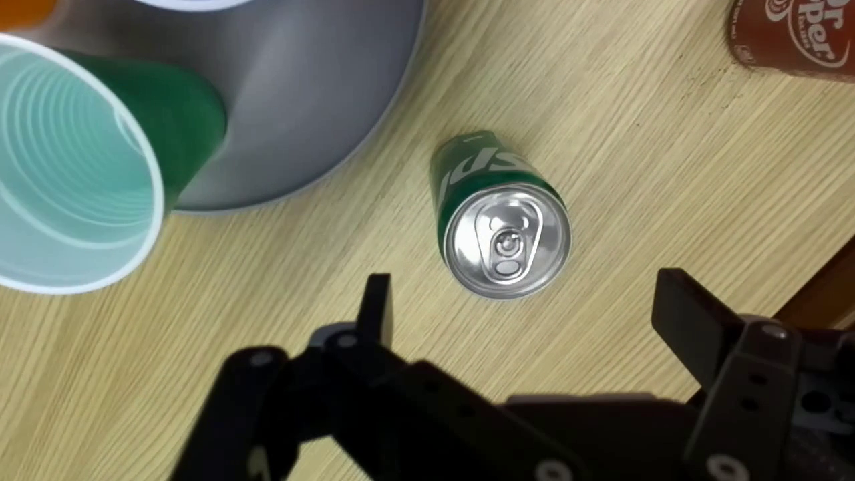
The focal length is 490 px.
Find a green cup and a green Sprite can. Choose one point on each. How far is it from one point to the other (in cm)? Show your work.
Green cup: pixel (78, 179), depth ≈ 21.6 cm
Green Sprite can: pixel (503, 221), depth ≈ 20.2 cm
Difference across the image ≈ 18.6 cm
Depth difference = 21.6 - 20.2 = 1.4 cm
Distance = √(difference across the image² + depth difference²) = √(18.6² + 1.4²) = 18.7 cm
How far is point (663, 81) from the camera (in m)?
0.28
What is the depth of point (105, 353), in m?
0.34
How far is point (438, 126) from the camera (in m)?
0.29
